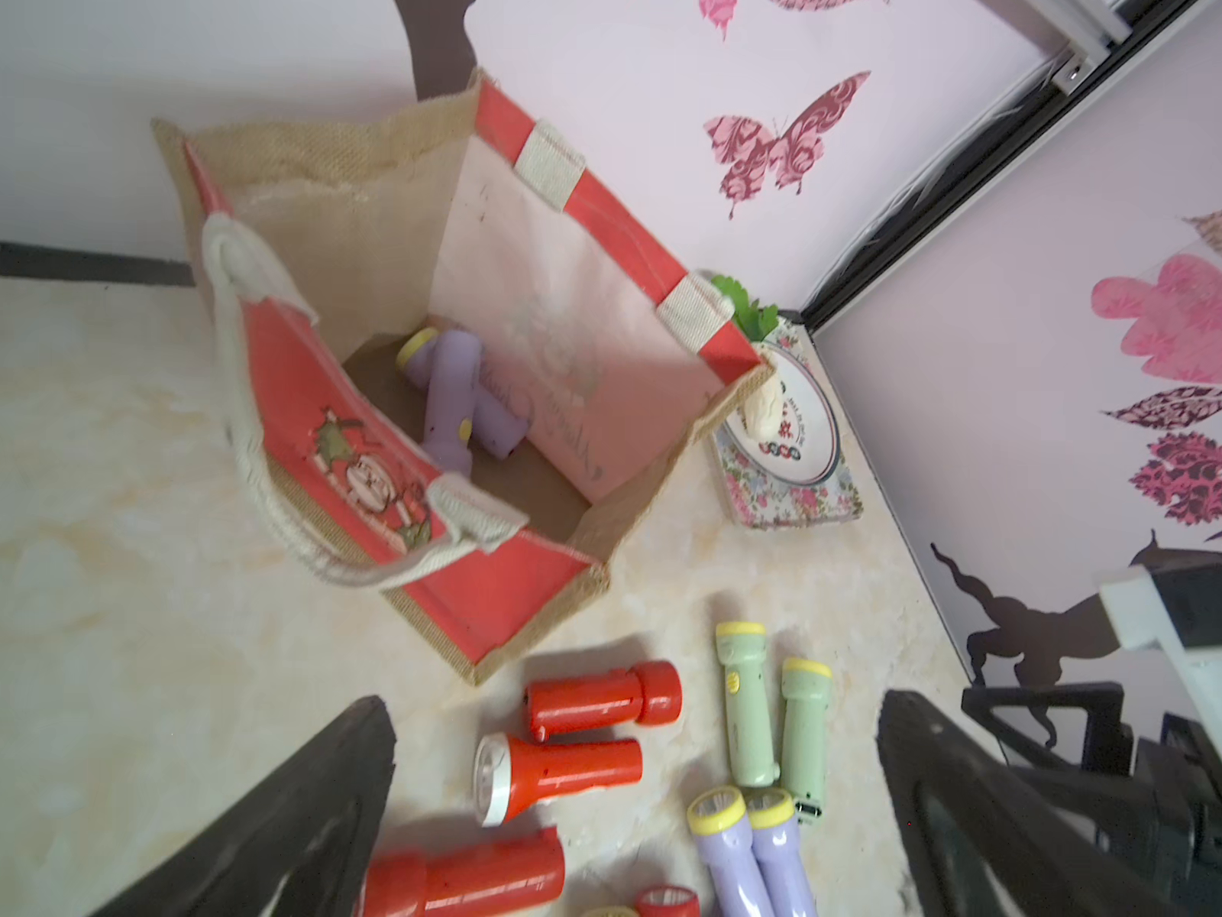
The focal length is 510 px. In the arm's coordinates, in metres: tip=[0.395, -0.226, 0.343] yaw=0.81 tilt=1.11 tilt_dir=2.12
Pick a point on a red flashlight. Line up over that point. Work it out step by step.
Red flashlight: at (572, 704)
Where the gripper would land: (412, 776)
Offset right in the image ≈ 0.099 m
Offset up in the image ≈ 0.041 m
Image right, in the arm's axes = (cos(yaw), sin(yaw)) = (cos(0.81), sin(0.81)) = (0.689, 0.724)
Image up, in the arm's axes = (-sin(yaw), cos(yaw)) = (-0.724, 0.689)
Move = offset right * image right + offset up * image up = 0.099 * (0.689, 0.724) + 0.041 * (-0.724, 0.689) = (0.039, 0.100) m
New position = tip + move = (0.395, -0.226) + (0.039, 0.100) = (0.434, -0.126) m
Distance to move = sqrt(0.039^2 + 0.100^2) = 0.107 m
Lined up before the move (within 0.02 m)? 0.107 >= 0.02, so no
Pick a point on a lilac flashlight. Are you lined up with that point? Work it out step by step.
Lilac flashlight: at (719, 826)
Where the gripper would land: (412, 776)
Offset right in the image ≈ 0.220 m
Offset up in the image ≈ -0.029 m
Image right, in the arm's axes = (cos(yaw), sin(yaw)) = (cos(0.81), sin(0.81)) = (0.689, 0.724)
Image up, in the arm's axes = (-sin(yaw), cos(yaw)) = (-0.724, 0.689)
Move = offset right * image right + offset up * image up = 0.220 * (0.689, 0.724) + (-0.029) * (-0.724, 0.689) = (0.173, 0.139) m
New position = tip + move = (0.395, -0.226) + (0.173, 0.139) = (0.568, -0.087) m
Distance to move = sqrt(0.173^2 + 0.139^2) = 0.222 m
Lined up (within 0.02 m)? 0.222 >= 0.02, so no
